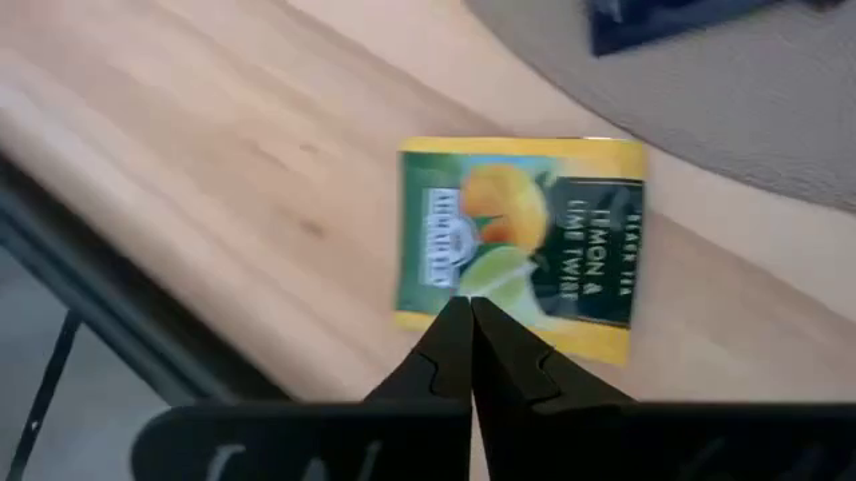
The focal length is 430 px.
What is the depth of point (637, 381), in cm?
13.2
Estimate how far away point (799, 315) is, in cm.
11.6
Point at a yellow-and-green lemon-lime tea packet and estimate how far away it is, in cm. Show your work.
Position in the image: (522, 213)
Endpoints: (401, 236), (638, 253)
Apparent size = √((638 − 401)² + (253 − 236)²) = 238 px
Physical size ≈ 7.4 cm
Depth = focal length × physical size ÷ apparent size = 430 × 7.4 ÷ 238 = 13.4 cm
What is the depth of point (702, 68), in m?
0.117
